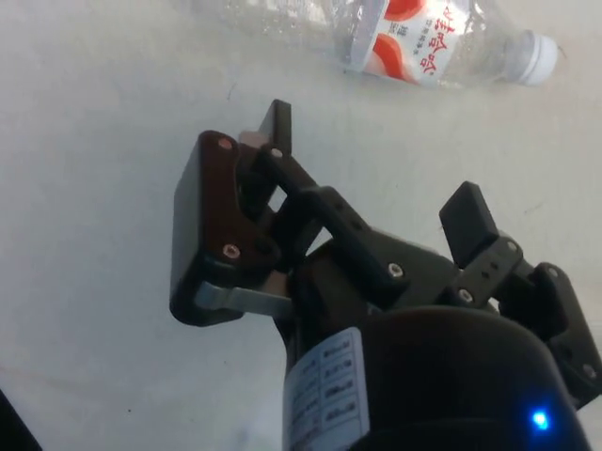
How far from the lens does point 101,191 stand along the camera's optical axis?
457mm

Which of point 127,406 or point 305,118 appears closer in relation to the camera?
point 305,118

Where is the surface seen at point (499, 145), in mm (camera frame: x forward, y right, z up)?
(439, 151, 69)

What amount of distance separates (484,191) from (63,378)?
1.486ft

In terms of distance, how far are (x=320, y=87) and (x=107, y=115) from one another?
0.510 ft

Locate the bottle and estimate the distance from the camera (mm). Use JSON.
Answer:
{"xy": [414, 32], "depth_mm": 330}

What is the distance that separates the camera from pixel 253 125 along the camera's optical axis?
1.395 feet

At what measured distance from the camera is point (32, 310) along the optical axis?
53.4 cm

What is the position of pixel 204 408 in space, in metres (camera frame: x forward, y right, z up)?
(0.629, -0.107, -0.189)

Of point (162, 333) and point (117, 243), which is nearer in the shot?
point (117, 243)

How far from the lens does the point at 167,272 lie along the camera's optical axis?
1.675 ft

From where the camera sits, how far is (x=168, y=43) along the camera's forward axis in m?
0.39

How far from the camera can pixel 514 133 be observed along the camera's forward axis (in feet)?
1.42

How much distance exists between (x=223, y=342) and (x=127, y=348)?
9.5 cm

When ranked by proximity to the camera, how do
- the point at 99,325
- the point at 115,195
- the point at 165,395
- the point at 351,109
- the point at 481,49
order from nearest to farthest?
1. the point at 481,49
2. the point at 351,109
3. the point at 115,195
4. the point at 99,325
5. the point at 165,395

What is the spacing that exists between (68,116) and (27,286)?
181mm

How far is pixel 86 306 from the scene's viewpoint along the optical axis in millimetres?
533

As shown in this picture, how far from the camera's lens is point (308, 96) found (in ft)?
1.35
